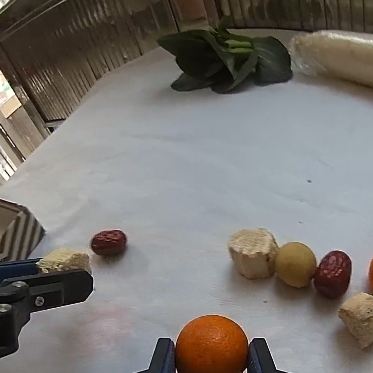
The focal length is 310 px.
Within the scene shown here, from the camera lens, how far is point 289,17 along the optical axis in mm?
487

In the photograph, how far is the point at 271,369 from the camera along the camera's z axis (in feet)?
0.276

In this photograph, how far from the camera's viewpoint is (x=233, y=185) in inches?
9.31

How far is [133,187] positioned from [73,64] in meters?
0.755

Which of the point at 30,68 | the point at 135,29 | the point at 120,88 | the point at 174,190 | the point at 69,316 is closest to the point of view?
the point at 69,316

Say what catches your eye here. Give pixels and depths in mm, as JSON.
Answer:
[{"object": "orange", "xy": [212, 354], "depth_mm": 101}]

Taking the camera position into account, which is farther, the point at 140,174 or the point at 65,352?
the point at 140,174

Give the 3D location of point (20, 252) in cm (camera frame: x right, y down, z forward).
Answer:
(-15.0, 5.1, 24.5)

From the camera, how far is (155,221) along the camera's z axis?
0.766 feet

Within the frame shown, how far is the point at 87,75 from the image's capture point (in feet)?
2.822

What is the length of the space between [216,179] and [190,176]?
0.024 m

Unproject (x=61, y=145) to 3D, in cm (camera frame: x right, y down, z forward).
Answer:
(-17.1, -6.5, 40.3)

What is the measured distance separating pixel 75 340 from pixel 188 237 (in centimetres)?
10.6

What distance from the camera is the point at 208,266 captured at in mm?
189

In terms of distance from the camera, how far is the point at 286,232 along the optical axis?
0.625 feet

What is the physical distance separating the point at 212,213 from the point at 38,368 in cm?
16.7

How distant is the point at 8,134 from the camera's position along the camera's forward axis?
1.799 meters

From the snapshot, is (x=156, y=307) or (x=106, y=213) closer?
(x=156, y=307)
